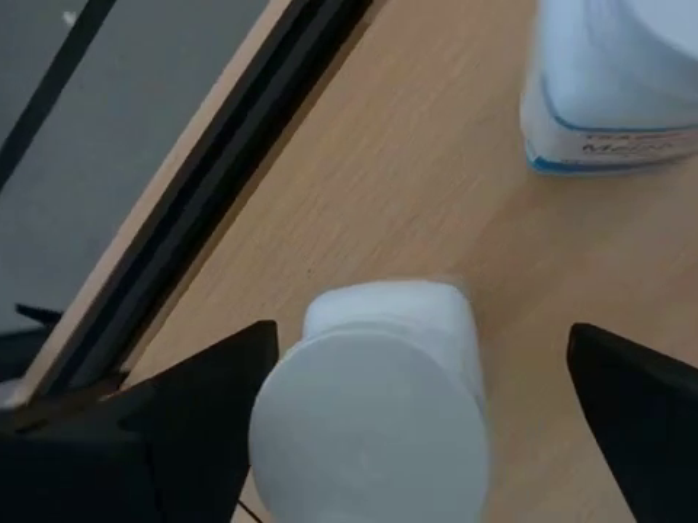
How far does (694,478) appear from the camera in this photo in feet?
0.217

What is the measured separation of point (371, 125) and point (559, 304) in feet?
0.271

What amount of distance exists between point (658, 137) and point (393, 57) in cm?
9.0

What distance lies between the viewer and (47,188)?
114.3 cm

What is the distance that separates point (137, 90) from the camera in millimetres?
1059

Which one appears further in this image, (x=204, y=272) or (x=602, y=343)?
(x=204, y=272)

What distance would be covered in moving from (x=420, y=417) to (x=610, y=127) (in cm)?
6.1

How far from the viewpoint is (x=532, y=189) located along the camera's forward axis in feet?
0.464

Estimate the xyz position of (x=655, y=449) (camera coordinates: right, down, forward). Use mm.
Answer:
(52, 32, 75)

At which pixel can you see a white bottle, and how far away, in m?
[380,392], 0.070 m

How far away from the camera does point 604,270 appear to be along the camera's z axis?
13.6 cm

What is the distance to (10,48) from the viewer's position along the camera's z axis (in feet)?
3.972

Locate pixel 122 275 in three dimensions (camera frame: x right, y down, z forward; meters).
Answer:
(-0.096, 0.006, 0.210)

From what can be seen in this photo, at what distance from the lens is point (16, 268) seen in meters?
1.174

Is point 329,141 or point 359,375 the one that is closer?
point 359,375

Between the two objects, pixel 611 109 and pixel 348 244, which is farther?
pixel 348 244

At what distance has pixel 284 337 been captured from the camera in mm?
165

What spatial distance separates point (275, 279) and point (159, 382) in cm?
9.1
